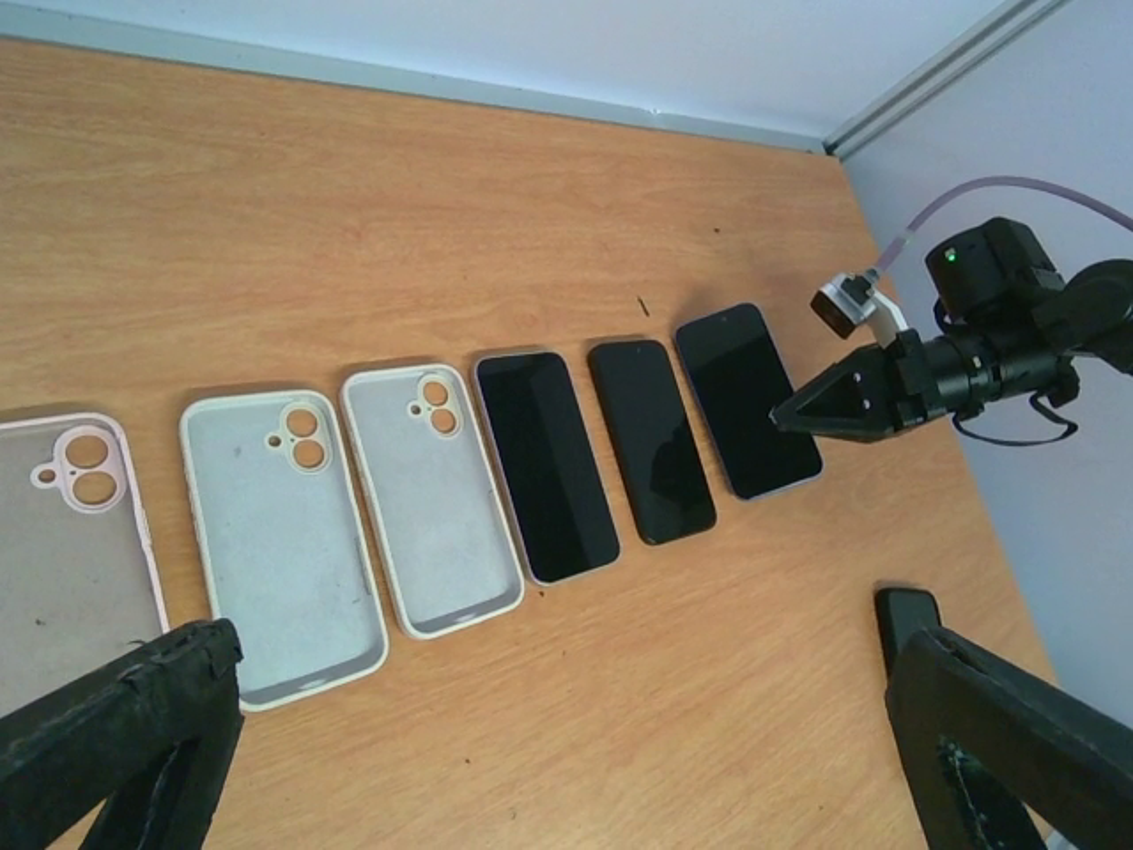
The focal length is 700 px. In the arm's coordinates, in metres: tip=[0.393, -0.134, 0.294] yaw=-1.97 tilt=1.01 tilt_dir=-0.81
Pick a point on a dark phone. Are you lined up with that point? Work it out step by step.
Dark phone: at (563, 521)
Spot straight below the gripper: (233, 711)
Gap right in the image ≈ 0.168 m
Gap up in the image ≈ 0.116 m
Image right, in the arm's axes = (cos(yaw), sin(yaw)) = (cos(-1.97), sin(-1.97)) = (-0.389, -0.921)
Image up, in the arm's axes = (-sin(yaw), cos(yaw)) = (0.921, -0.389)
Move = gap right × image right + gap up × image up = 0.168 × (-0.389, -0.921) + 0.116 × (0.921, -0.389) = (0.041, -0.200) m
Target = tip + move = (0.393, -0.134) + (0.041, -0.200) = (0.434, -0.334) m
Distance to move = √(0.041² + (-0.200)²) = 0.204 m
Lined up (within 0.02 m)? 0.204 ≥ 0.02, so no
